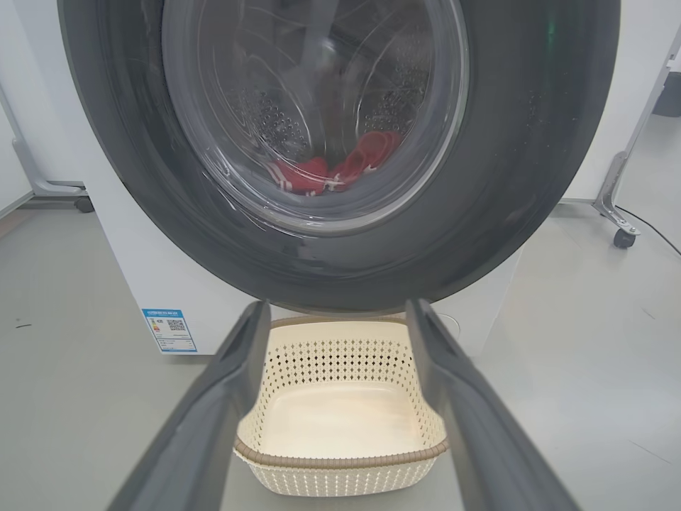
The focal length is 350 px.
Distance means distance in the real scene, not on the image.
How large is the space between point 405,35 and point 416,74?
0.039m

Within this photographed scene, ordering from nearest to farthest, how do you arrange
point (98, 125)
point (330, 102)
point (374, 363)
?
point (98, 125) < point (330, 102) < point (374, 363)

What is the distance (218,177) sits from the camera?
1.354ft

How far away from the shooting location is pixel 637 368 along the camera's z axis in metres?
0.614

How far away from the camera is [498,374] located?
596 millimetres

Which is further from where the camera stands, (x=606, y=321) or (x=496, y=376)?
(x=606, y=321)

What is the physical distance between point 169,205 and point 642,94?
1.193 meters

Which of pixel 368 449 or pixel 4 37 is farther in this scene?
pixel 4 37

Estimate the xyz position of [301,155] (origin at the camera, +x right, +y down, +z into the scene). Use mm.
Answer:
(-50, -130, 450)

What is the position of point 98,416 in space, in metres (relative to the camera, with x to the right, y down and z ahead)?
(-0.354, 0.236, 0.482)

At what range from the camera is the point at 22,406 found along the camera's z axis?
1.573ft

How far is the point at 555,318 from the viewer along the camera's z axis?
2.337 ft

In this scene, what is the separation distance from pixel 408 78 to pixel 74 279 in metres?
0.757

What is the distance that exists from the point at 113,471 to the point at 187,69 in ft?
1.663

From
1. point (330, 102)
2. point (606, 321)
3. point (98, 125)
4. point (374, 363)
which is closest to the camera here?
point (98, 125)

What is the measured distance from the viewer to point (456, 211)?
0.386 m

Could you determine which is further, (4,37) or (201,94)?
(4,37)

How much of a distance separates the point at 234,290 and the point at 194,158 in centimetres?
20.9

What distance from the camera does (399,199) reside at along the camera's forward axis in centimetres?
40.9

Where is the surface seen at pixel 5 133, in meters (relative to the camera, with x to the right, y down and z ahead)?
(-0.888, -0.324, 0.872)

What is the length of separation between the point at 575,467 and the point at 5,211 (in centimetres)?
136.9

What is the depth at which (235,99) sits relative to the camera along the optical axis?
0.410 metres

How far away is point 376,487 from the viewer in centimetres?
41.1
